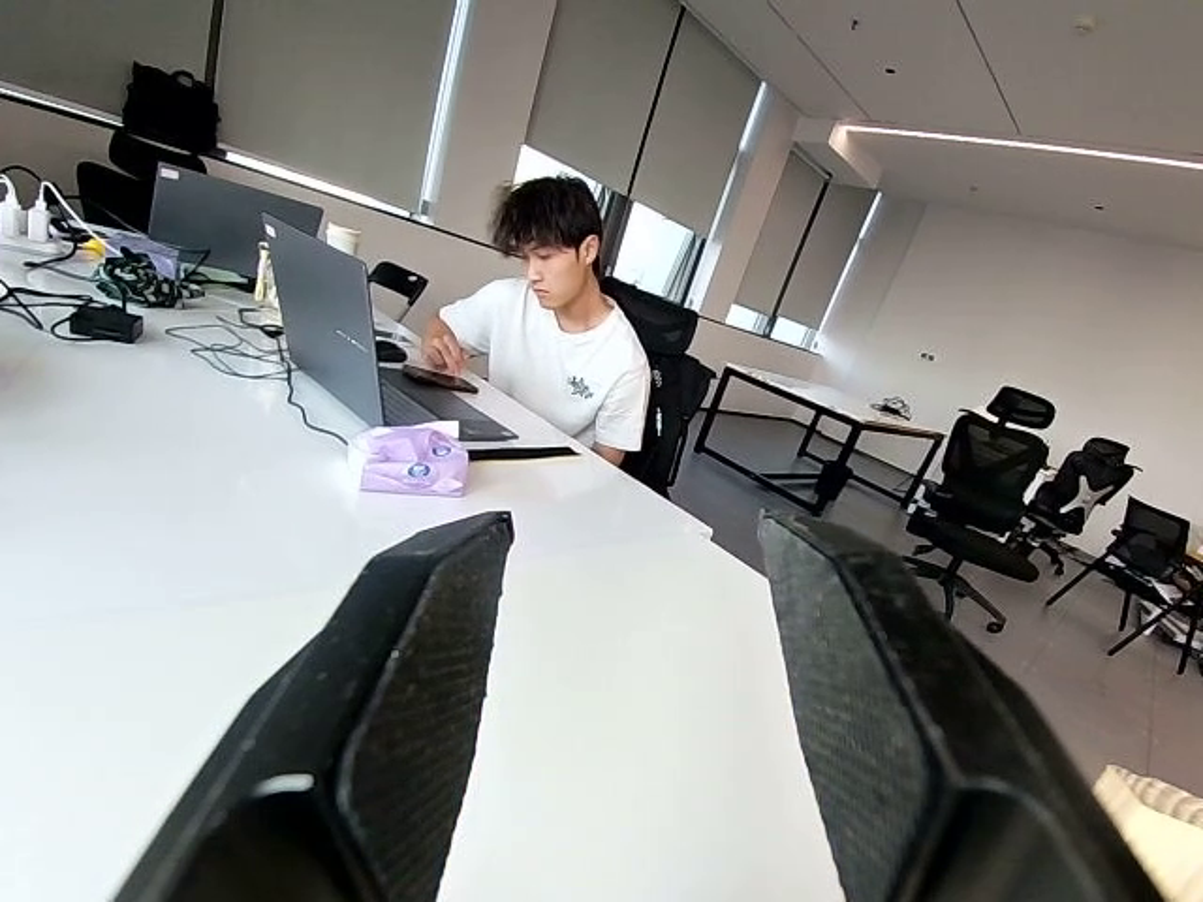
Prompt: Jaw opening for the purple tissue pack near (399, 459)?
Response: About 7.6cm across.

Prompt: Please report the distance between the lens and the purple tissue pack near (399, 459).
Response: 64.6cm from the camera.

